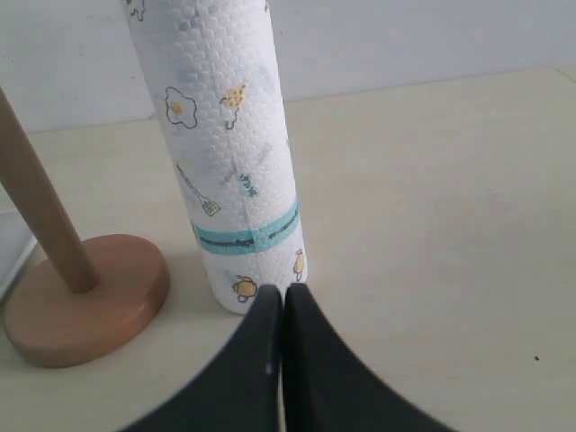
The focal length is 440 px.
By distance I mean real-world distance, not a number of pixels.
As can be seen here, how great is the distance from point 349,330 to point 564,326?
143mm

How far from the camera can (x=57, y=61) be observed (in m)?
0.65

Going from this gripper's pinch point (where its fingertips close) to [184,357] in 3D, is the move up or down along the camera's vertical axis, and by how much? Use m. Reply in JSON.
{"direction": "down", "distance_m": 0.084}

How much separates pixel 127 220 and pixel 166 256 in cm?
9.0

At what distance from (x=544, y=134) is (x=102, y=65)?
1.945 ft

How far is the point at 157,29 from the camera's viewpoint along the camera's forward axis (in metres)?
0.23

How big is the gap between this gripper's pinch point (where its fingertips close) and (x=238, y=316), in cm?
23.9

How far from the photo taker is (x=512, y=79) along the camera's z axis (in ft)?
2.10

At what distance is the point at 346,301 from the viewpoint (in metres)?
0.34

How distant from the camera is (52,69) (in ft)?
2.17

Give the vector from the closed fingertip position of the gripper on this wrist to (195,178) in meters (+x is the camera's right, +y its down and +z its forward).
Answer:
(-0.057, -0.044, 0.161)

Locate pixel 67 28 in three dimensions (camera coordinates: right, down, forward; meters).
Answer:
(-0.304, -0.235, 0.623)

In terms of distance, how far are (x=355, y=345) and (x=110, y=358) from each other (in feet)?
0.59

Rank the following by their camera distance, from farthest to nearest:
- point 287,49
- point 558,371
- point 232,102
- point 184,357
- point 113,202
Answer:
point 287,49, point 113,202, point 184,357, point 558,371, point 232,102

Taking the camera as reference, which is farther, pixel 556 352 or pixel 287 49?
pixel 287 49

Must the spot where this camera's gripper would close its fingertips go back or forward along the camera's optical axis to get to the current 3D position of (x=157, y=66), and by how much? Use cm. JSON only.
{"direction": "forward", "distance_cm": 12.4}

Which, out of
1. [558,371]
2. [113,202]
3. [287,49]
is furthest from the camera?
[287,49]

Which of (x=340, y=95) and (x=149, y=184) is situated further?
(x=340, y=95)

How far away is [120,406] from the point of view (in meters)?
0.30

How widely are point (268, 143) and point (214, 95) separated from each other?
48 millimetres

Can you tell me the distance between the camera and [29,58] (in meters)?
0.65

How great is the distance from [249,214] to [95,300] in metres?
0.15

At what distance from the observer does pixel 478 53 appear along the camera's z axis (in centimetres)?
64.6

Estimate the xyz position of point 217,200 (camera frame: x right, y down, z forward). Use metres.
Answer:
(-0.045, 0.002, 0.287)

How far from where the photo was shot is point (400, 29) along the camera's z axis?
0.62 m

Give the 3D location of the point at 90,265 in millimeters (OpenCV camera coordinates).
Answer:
(-157, 55, 359)

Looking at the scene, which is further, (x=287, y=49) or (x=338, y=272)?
(x=287, y=49)
